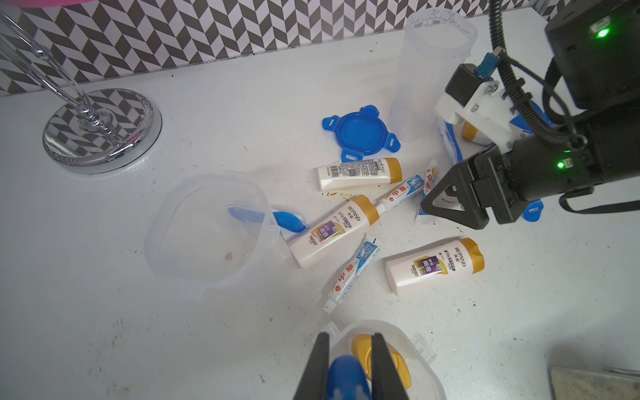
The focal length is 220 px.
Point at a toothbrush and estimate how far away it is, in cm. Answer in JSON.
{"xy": [345, 375], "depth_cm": 7.0}
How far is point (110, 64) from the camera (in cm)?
41.2
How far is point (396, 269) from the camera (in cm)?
26.5
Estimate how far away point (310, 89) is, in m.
0.414
